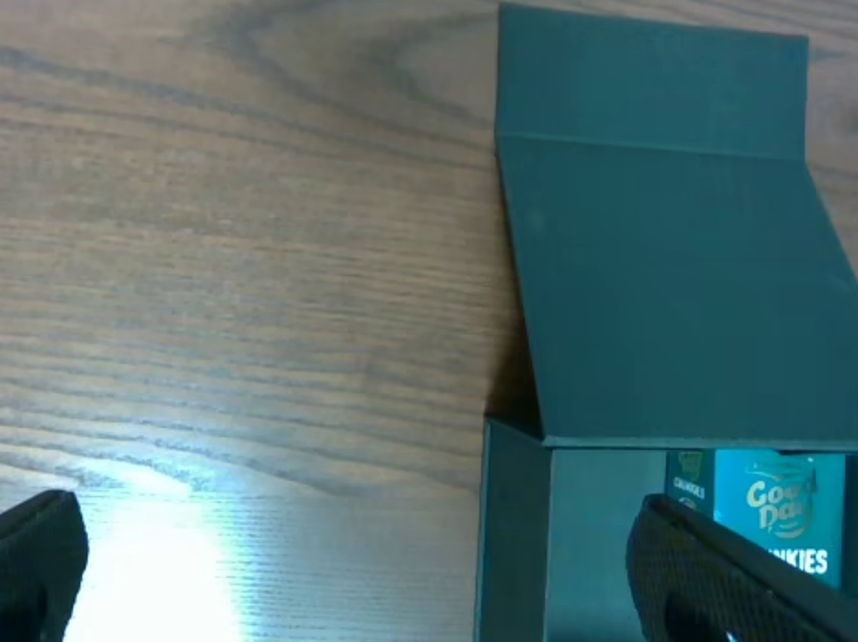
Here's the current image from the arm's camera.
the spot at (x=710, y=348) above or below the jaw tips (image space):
above
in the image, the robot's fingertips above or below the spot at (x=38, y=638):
above
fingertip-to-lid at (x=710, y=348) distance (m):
0.27
